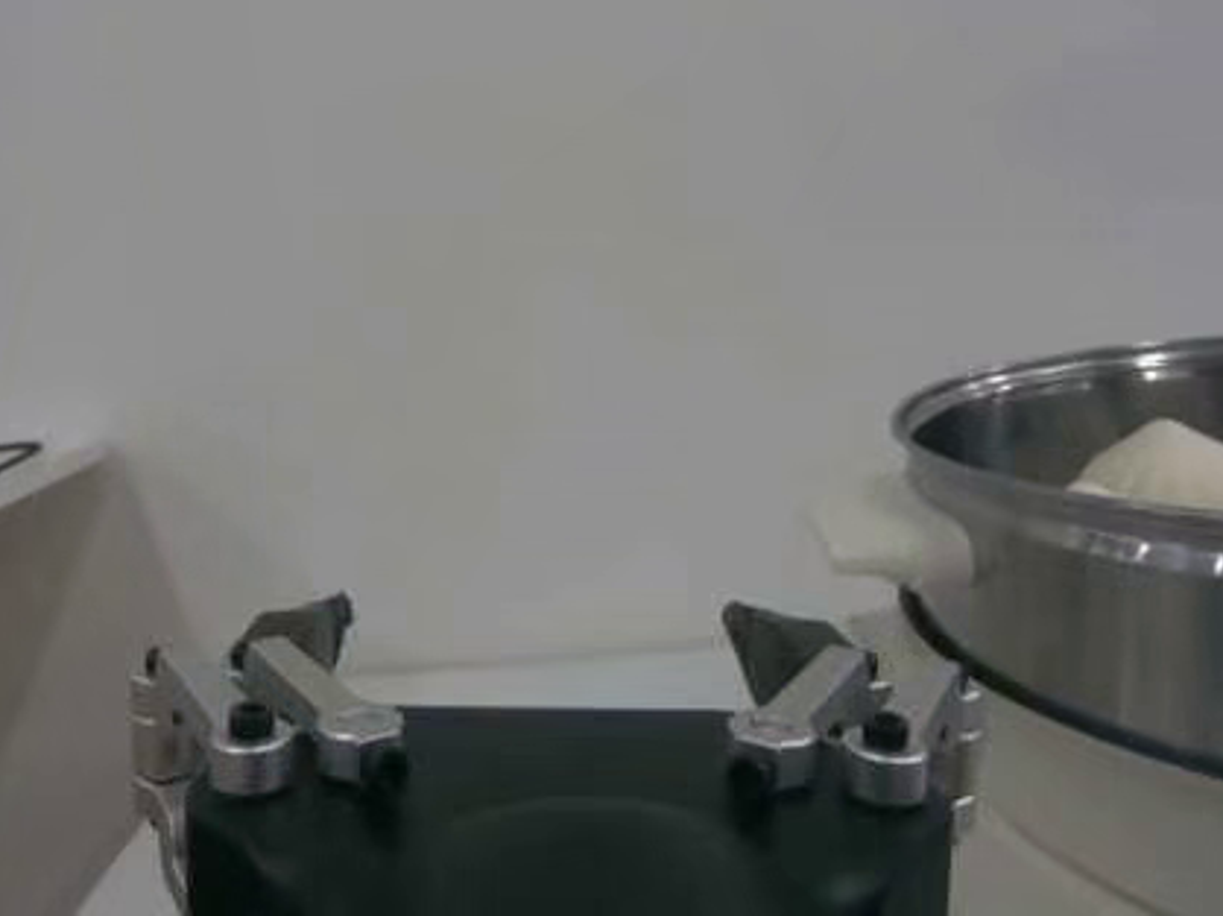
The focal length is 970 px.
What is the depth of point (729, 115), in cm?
64.5
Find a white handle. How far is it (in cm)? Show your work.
Position in the image: (882, 534)
Endpoints: (808, 529), (964, 529)
Apparent size = 964 - 808 = 156 px
Actual size ≈ 5.3 cm
Distance = focal length · actual size / apparent size = 970 · 5.3 / 156 = 33.0 cm
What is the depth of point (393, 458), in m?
0.706
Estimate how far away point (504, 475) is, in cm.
69.9
